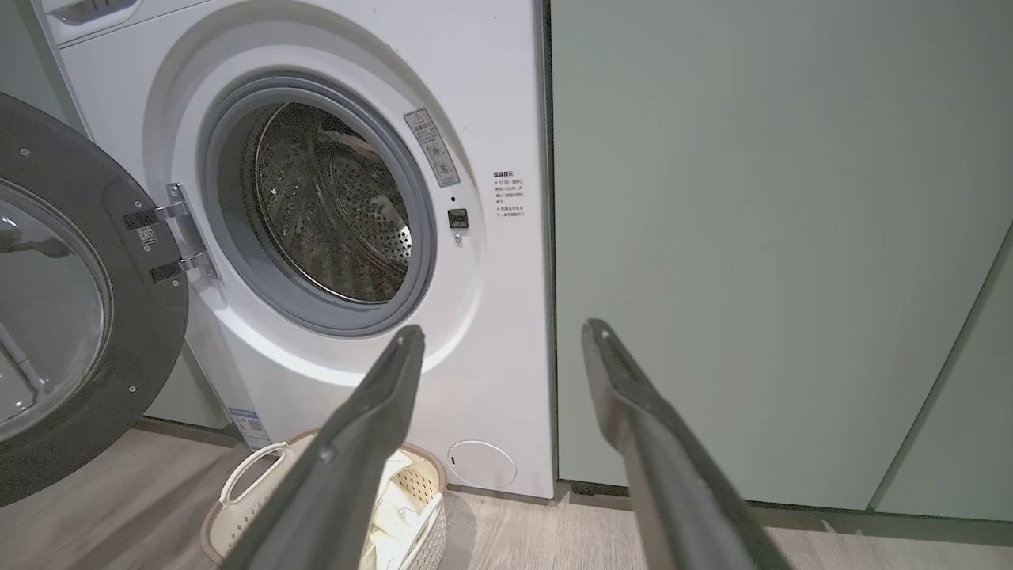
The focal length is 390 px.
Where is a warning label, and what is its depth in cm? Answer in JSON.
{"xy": [427, 135], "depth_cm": 40.8}
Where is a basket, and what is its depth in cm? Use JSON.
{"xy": [420, 480], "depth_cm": 54.0}
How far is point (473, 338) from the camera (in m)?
0.494
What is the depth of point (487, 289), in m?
0.456
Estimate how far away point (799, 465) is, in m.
0.485
